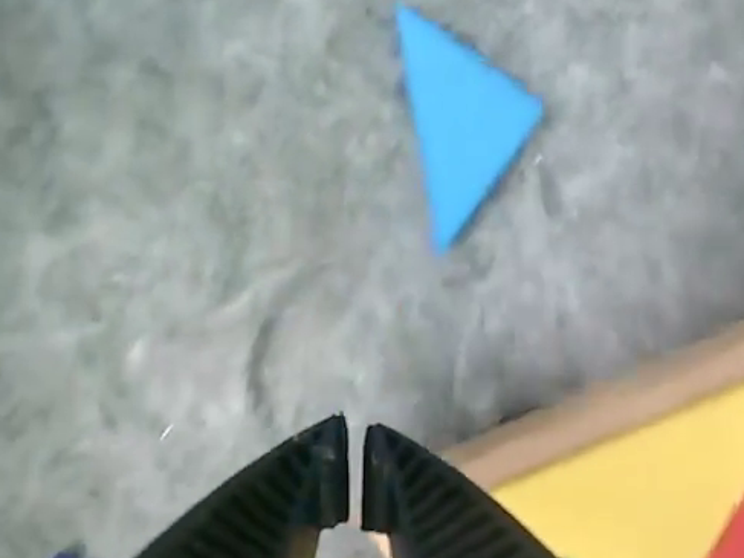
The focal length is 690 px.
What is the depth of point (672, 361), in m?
0.16
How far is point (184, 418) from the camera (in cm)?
16.0
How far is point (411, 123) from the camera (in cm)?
14.3
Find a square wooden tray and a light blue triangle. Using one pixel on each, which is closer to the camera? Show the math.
Square wooden tray: at (595, 399), depth ≈ 16.1 cm
Light blue triangle: at (465, 113), depth ≈ 14.0 cm
Comparison: 14.0 < 16.1
Closer to the camera: light blue triangle
